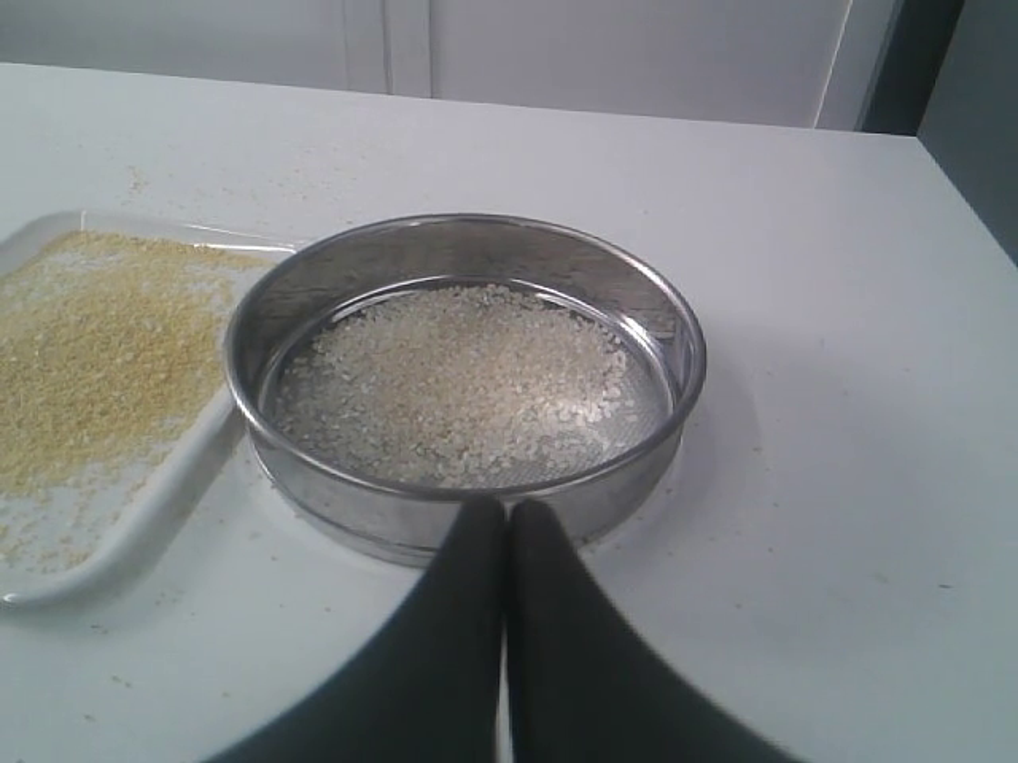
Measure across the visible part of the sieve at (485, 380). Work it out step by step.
Actual span ≈ 19.4 cm
Edge pixels: (242, 412), (705, 353)
Apparent span = √((705 - 242)² + (412 - 353)²) = 467 px
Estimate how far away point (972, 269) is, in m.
0.495
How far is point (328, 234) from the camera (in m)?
0.512
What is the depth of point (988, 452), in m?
0.365
